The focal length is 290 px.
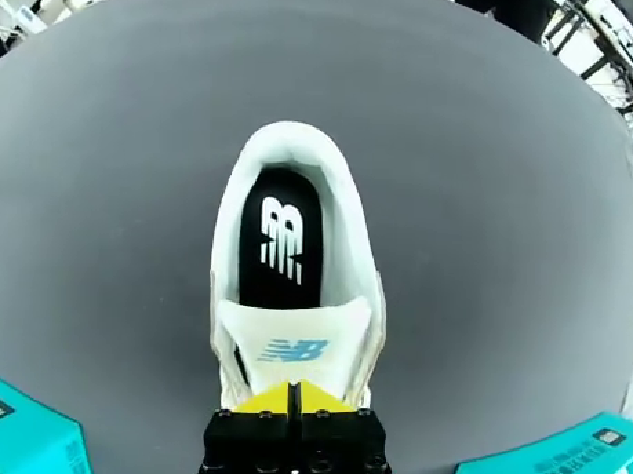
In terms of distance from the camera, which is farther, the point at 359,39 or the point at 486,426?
the point at 359,39

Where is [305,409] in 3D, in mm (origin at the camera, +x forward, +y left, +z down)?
(86, 3, 58)

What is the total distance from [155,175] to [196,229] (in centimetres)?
7.2

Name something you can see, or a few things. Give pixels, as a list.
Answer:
- tongue (295, 350)

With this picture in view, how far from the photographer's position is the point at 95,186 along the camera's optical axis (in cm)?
23.6

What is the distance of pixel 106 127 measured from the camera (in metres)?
0.247

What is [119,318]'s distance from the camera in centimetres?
21.8

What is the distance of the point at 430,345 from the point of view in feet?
0.774

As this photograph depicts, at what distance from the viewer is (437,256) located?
250 millimetres

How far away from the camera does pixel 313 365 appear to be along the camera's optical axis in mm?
117

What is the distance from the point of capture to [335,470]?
0.189 feet

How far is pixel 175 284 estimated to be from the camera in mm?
228

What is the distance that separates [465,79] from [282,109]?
0.235 m

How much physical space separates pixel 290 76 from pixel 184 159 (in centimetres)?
13.6

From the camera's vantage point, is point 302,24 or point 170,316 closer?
point 170,316

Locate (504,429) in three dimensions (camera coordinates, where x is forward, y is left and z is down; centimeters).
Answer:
(22.6, -22.1, 20.7)
